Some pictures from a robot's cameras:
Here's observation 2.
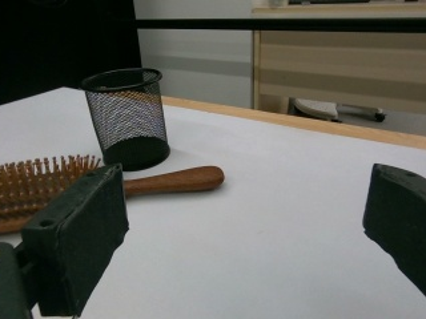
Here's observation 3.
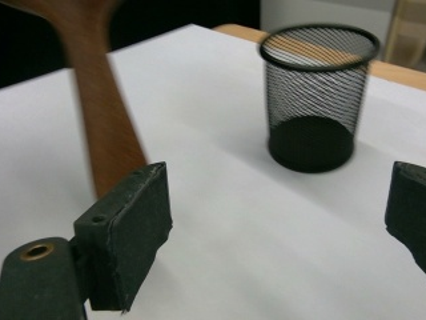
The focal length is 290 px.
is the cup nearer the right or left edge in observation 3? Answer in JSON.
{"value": "right"}
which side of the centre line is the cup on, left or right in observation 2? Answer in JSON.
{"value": "left"}
